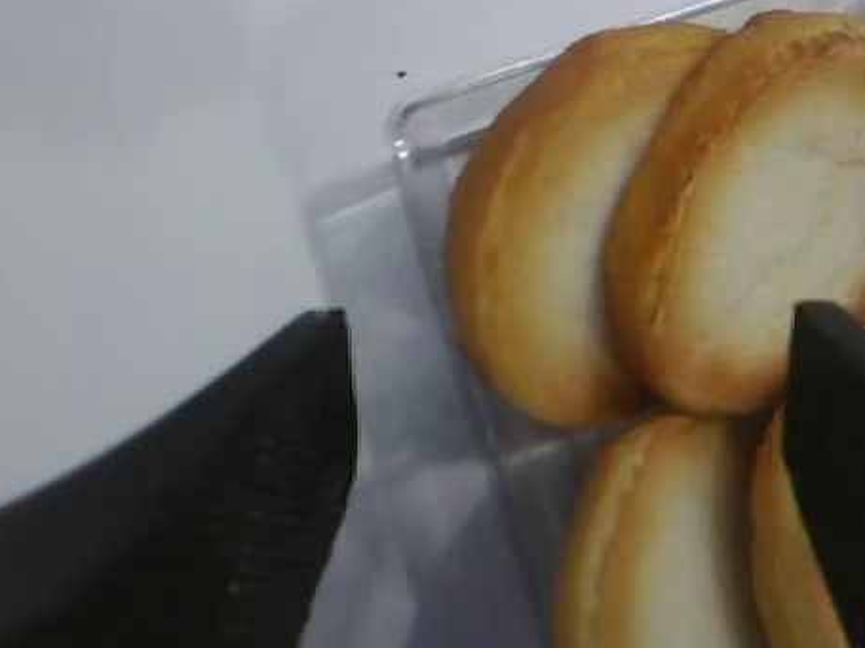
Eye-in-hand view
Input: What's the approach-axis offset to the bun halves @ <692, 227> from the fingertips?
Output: around 7.0 centimeters
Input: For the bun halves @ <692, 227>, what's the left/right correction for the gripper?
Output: right: 2.6 centimeters
